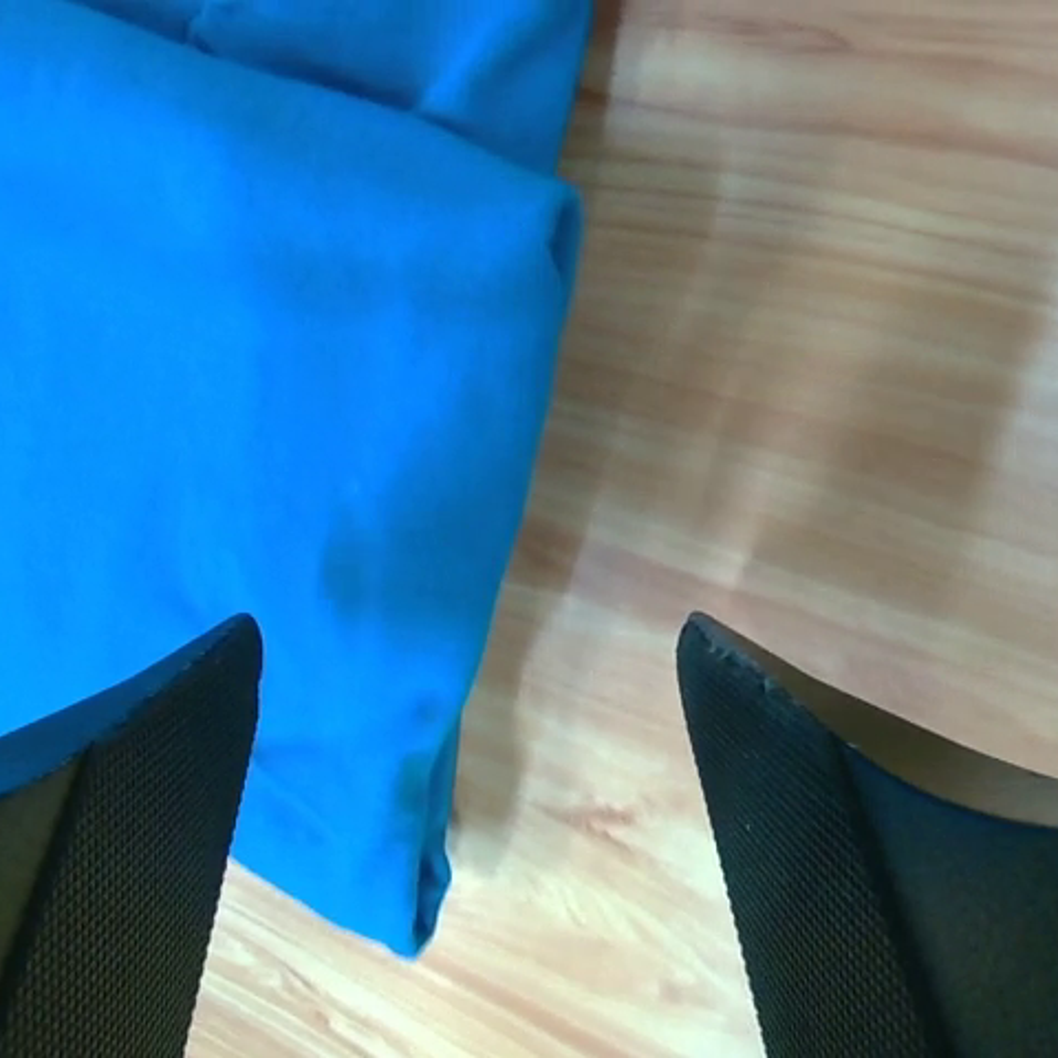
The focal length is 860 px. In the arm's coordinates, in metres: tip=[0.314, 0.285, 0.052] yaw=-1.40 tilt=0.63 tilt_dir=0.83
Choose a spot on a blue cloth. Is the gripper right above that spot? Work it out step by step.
Blue cloth: pixel (170, 331)
Where the gripper would land: (486, 625)
Error right in the picture: about -0.062 m
Error up in the picture: about 0.049 m
Picture right, in the arm's axes = (cos(yaw), sin(yaw)) = (cos(-1.40), sin(-1.40)) = (0.170, -0.985)
Picture up, in the arm's axes = (-sin(yaw), cos(yaw)) = (0.985, 0.170)
Move = error right * picture right + error up * picture up = -0.062 * (0.170, -0.985) + 0.049 * (0.985, 0.170) = (0.038, 0.069) m
New position = tip + move = (0.314, 0.285) + (0.038, 0.069) = (0.352, 0.354) m
Distance to move = sqrt(0.038^2 + 0.069^2) = 0.079 m
Lined up (within 0.02 m)? 0.079 >= 0.02, so no
